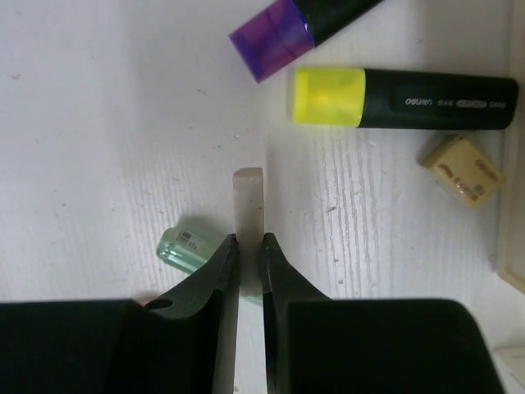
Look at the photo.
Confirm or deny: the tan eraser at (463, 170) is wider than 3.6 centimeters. no
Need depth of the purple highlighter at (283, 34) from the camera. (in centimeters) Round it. 14 centimeters
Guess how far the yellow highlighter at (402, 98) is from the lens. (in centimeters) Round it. 15 centimeters
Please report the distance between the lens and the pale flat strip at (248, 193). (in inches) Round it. 5 inches
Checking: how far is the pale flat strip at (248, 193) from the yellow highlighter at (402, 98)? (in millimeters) 84 millimeters
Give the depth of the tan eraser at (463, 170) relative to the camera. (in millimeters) 156 millimeters
